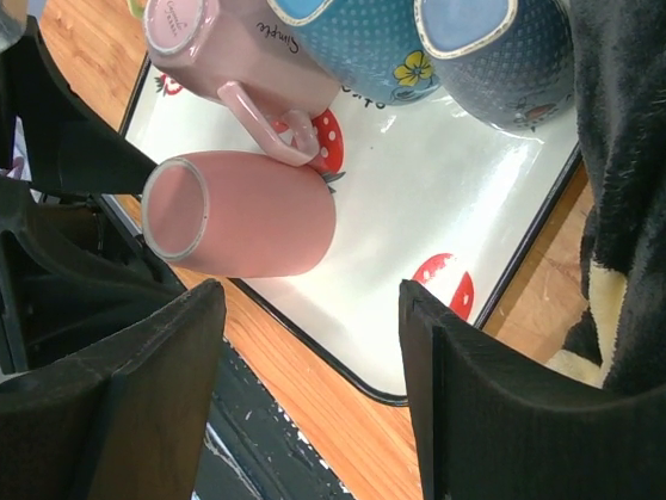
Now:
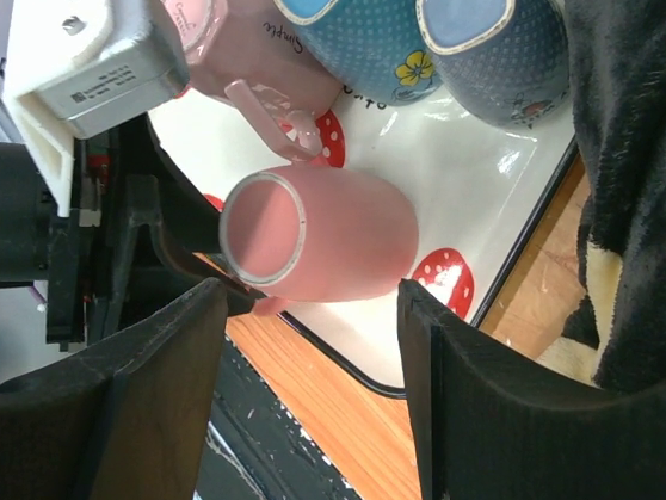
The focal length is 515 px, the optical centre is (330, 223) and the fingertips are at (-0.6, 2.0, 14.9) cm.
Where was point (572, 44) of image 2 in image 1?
[577, 50]
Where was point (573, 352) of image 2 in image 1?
[574, 367]
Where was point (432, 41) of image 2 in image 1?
[431, 45]
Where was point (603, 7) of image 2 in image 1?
[611, 15]
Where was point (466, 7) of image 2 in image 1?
[466, 9]
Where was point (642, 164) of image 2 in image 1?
[649, 184]
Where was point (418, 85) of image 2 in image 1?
[418, 85]
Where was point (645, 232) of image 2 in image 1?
[650, 256]
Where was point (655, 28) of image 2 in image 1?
out of view
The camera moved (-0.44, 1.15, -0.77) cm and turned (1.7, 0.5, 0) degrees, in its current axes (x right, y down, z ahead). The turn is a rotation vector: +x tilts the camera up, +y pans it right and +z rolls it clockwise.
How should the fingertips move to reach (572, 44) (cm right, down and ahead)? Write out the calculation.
In image 1: (577, 50)
Lens distortion: small
Corrected for the turn = (577, 50) rotated by (-1.7, -0.5, 0) degrees = (569, 68)
Parallax in y = 68 - 44 = 24 px
Pixels from centre = 68 - 223 = -155 px
Depth = (focal length * move down - pixels from centre * move ahead) / parallax = (515 * 1.15 - (-155) * (-0.77)) / 24 = (592.25 - 119.35) / 24 = 472.9 / 24 = 19.7 cm
Right of the camera = (x - centre x) * depth / focal length = (572 - 330) * 19.7 / 515 = 9.3 cm
Down from the camera = (y - centre y) * depth / focal length = (44 - 223) * 19.7 / 515 = -6.8 cm
From the fingertips = (right, down, depth) - fingertips = (9.3, -6.8, 19.7) - (-0.6, 2.0, 14.9) = (9.9, -8.8, 4.8) cm
Between the fingers? no
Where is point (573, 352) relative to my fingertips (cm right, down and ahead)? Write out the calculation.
In image 1: (574, 367)
Lens distortion: small
Corrected for the turn = (574, 367) rotated by (-1.7, -0.5, 0) degrees = (571, 383)
Parallax in y = 383 - 352 = 31 px
Pixels from centre = 383 - 223 = 160 px
Depth = (focal length * move down - pixels from centre * move ahead) / parallax = (515 * 1.15 - 160 * (-0.77)) / 31 = (592.25 - (-123.2)) / 31 = 715.45 / 31 = 23.1 cm
Right of the camera = (x - centre x) * depth / focal length = (573 - 330) * 23.1 / 515 = 10.9 cm
Down from the camera = (y - centre y) * depth / focal length = (352 - 223) * 23.1 / 515 = 5.8 cm
From the fingertips = (right, down, depth) - fingertips = (10.9, 5.8, 23.1) - (-0.6, 2.0, 14.9) = (11.5, 3.8, 8.2) cm
Between the fingers? no
